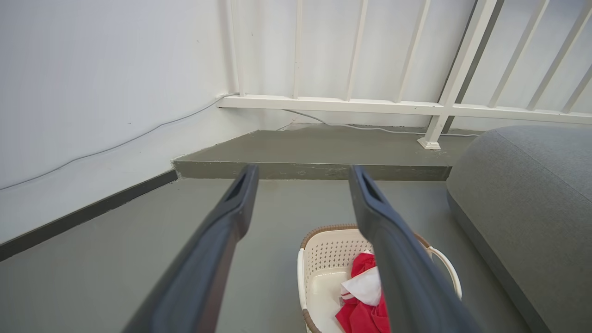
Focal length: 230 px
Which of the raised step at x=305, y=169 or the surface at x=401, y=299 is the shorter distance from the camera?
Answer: surface at x=401, y=299
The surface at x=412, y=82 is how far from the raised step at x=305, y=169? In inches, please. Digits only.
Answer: 27.3
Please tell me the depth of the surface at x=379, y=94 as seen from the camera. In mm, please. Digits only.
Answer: 1081
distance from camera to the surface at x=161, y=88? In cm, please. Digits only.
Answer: 65.5
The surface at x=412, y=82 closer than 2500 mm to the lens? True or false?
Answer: True.
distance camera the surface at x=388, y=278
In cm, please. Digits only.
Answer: 7.0
